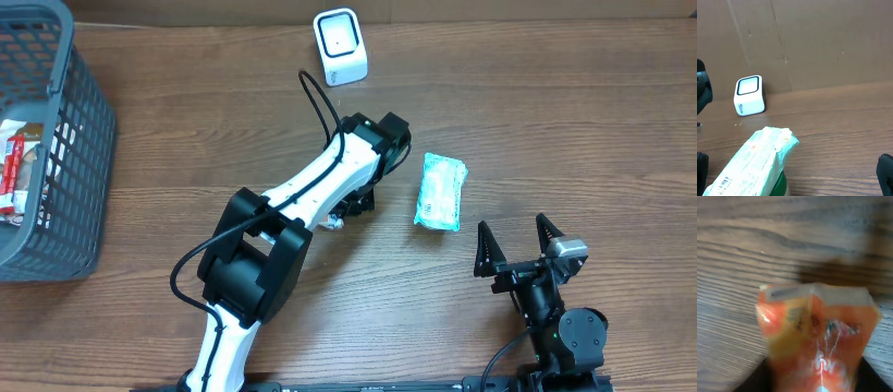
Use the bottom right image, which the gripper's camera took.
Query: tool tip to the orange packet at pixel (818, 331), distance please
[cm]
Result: Distance is 2.9 cm.
